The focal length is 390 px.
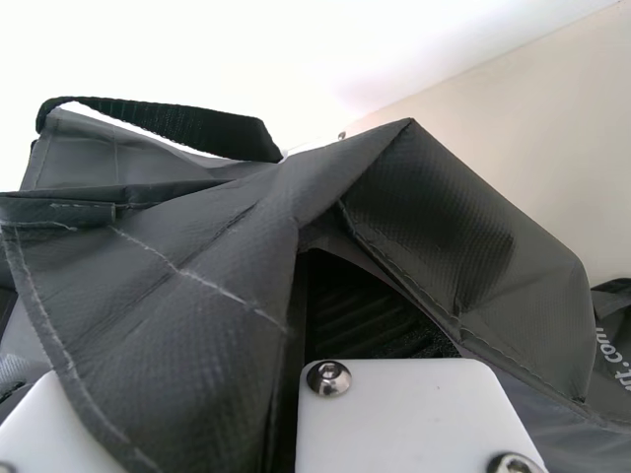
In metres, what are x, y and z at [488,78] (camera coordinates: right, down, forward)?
(0.192, -0.176, 0.429)

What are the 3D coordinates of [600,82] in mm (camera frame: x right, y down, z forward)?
(249, -134, 335)

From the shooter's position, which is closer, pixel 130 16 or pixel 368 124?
pixel 130 16

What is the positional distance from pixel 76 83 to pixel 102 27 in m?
0.180

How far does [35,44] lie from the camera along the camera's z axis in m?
0.515

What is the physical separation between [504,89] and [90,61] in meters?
0.547

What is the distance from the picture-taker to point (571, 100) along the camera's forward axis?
1.152 ft

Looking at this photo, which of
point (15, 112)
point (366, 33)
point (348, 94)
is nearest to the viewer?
point (366, 33)

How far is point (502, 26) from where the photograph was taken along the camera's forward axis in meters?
0.382

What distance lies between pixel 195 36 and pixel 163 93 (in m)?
0.177

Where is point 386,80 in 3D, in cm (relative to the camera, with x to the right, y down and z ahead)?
(9.1, -20.1, 49.9)

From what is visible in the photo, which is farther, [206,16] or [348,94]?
[348,94]

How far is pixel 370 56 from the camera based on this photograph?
45.9 centimetres

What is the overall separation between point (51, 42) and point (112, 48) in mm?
81

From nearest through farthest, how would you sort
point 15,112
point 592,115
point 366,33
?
1. point 592,115
2. point 366,33
3. point 15,112

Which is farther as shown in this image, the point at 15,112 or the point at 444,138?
the point at 15,112

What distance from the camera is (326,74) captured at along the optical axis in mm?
504

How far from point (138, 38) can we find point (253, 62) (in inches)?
5.69

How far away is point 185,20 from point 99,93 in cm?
28.4

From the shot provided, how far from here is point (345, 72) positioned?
0.496 metres

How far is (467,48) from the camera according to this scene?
421mm

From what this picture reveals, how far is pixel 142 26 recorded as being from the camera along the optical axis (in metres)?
0.459

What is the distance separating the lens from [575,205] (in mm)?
330
